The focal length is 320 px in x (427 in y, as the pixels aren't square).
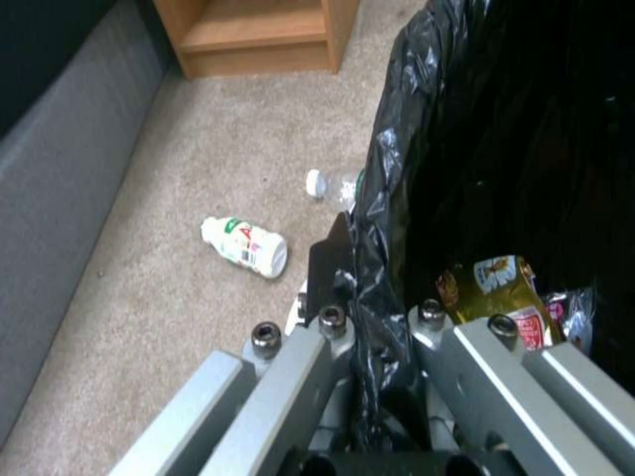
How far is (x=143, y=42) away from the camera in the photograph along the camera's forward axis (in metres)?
0.758

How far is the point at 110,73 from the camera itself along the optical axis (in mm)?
643

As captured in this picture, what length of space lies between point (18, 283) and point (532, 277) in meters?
0.616

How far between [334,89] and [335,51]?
6.1 centimetres

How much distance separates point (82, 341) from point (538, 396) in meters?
0.606

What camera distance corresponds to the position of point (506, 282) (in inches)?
8.30

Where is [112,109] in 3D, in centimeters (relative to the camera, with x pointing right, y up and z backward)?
(-40.8, 20.5, -64.6)

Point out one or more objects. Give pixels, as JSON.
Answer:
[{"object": "small clear bottle", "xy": [331, 188]}, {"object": "black bag", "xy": [463, 132]}]

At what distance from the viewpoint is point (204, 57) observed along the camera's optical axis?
0.776 m

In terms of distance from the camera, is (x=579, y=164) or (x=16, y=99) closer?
(x=579, y=164)

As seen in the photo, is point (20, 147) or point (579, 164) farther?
point (20, 147)

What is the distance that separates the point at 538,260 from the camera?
0.708 feet

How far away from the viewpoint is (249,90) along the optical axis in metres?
0.738

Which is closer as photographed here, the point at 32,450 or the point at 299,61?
the point at 32,450

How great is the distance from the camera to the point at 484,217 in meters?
0.207

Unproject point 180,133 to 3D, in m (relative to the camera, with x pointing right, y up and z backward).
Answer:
(-0.299, 0.186, -0.717)

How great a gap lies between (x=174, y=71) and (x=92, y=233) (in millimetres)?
426

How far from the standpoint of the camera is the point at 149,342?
0.477 meters
